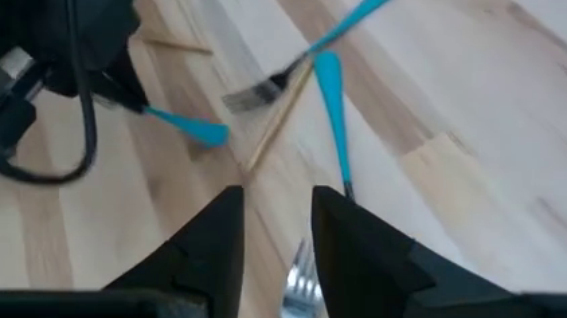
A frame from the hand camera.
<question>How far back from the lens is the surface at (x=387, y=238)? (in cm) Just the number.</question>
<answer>8.0</answer>
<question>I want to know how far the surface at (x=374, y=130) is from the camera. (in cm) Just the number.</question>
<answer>31.3</answer>
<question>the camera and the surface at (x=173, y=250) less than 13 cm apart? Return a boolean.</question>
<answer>True</answer>
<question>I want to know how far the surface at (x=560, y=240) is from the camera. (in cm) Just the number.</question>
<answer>25.4</answer>
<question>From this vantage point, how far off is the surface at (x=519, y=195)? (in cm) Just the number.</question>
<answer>26.9</answer>
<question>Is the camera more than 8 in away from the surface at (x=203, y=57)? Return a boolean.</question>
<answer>True</answer>
